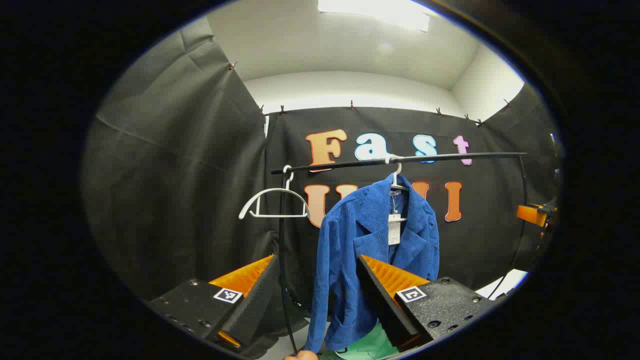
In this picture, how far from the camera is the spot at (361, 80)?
2138 mm.
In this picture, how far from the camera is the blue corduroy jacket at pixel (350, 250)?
285 mm.
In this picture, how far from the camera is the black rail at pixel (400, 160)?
391 mm.
